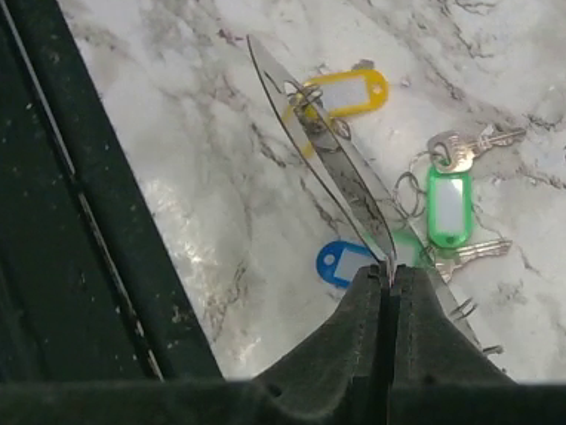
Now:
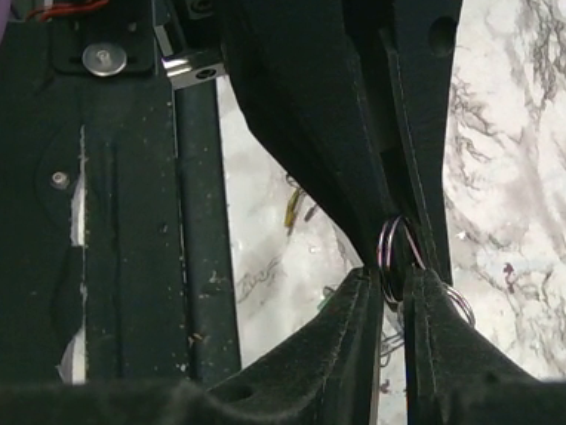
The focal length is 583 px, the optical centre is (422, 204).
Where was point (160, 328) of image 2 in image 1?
hidden
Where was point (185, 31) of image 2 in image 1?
moved
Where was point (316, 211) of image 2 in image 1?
[273, 176]
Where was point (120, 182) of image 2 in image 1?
[4, 239]
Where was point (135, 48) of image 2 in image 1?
out of view
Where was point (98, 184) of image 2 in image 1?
out of view
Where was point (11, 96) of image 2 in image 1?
out of view
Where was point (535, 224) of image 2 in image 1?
out of view
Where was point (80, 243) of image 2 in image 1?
out of view
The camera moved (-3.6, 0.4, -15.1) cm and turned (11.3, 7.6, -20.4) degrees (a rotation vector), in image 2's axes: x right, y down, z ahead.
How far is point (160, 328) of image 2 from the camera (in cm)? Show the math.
Match in image 1: hidden, so can't triangulate
Depth ≈ 38.1 cm
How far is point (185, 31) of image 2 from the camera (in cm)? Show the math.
Match in image 1: it moved, so can't triangulate
Depth ≈ 16.0 cm
